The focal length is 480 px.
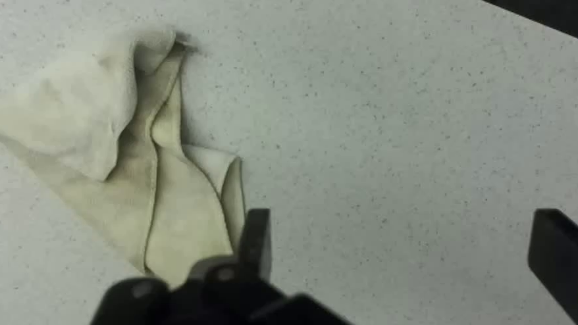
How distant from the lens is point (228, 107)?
13.88 inches

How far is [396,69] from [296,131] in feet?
0.28

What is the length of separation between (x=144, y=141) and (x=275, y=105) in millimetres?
95

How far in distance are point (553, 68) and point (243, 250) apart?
297mm

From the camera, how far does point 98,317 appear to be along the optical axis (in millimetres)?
101

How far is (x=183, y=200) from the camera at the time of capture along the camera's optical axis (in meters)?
0.36

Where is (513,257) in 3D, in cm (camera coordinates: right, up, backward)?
(17.7, -7.5, -37.5)

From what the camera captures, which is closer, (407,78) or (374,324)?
(407,78)

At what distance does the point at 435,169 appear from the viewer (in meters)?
0.36

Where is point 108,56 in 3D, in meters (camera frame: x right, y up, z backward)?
(-0.115, 0.068, -0.314)

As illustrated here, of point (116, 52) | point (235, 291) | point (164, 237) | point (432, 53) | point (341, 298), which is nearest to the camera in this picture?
point (235, 291)

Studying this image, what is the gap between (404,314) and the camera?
0.40m

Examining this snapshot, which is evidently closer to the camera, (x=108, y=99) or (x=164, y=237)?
(x=108, y=99)

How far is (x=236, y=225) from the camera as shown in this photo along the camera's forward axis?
0.38 metres

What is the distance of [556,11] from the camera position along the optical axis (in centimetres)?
114.9

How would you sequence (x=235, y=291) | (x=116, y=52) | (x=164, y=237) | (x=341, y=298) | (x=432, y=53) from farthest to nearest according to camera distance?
1. (x=341, y=298)
2. (x=164, y=237)
3. (x=432, y=53)
4. (x=116, y=52)
5. (x=235, y=291)

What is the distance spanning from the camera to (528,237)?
1.212 feet

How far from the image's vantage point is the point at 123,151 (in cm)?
34.6

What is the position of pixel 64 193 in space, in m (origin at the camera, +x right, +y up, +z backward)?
(-0.164, -0.023, -0.361)

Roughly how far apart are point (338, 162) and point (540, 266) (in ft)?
0.71

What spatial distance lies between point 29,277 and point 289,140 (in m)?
0.24

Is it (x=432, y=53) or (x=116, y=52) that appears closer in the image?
(x=116, y=52)

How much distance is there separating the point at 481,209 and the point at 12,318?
39.5 centimetres
